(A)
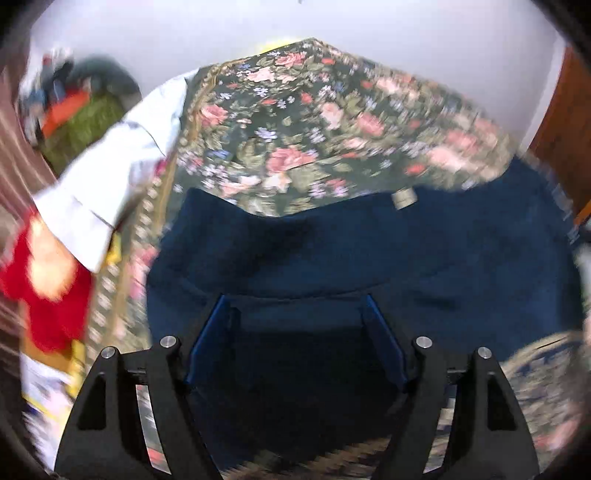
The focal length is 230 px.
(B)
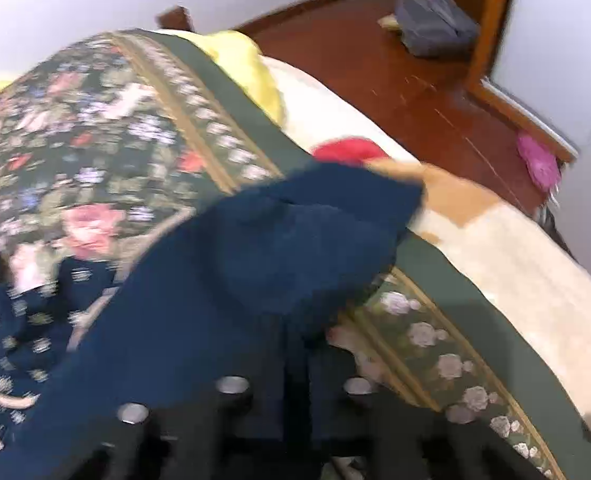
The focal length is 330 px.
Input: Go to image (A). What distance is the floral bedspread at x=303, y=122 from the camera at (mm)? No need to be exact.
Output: About 313 millimetres.
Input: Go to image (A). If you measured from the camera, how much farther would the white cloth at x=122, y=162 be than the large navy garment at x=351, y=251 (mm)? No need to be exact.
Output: Just about 120 millimetres.
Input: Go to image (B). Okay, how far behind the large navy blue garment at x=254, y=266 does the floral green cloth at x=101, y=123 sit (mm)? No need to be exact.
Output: Something like 113 millimetres.
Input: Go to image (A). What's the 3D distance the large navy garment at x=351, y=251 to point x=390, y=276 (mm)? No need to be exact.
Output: Around 32 millimetres.
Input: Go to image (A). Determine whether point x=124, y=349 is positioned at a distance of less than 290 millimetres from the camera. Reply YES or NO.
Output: YES
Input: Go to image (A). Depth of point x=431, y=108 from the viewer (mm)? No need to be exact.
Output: 346 millimetres.
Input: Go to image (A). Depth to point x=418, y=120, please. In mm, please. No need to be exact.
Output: The depth is 339 millimetres.
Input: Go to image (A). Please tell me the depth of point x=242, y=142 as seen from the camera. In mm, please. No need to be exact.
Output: The depth is 279 millimetres.
